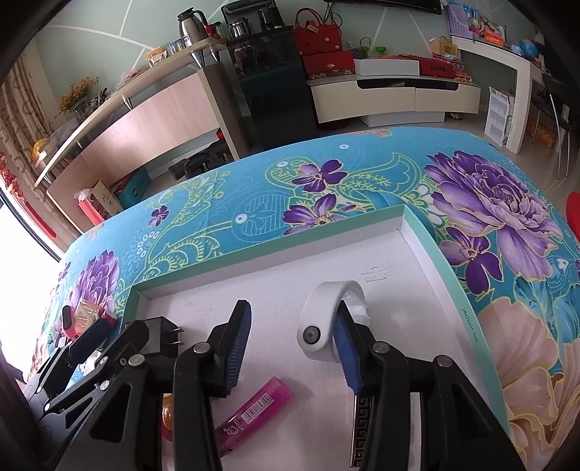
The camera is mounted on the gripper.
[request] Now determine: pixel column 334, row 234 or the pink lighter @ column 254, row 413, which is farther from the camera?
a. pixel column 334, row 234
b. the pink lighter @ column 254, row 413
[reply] a. pixel column 334, row 234
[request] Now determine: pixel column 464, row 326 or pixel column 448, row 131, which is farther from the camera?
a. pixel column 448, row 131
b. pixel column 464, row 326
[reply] a. pixel column 448, row 131
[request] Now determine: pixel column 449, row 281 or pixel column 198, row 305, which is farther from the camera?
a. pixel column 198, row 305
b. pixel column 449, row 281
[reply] a. pixel column 198, row 305
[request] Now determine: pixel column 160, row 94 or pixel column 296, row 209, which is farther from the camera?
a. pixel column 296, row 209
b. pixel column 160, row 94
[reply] b. pixel column 160, row 94
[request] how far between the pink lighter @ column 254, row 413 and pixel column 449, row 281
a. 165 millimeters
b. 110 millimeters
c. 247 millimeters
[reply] a. 165 millimeters
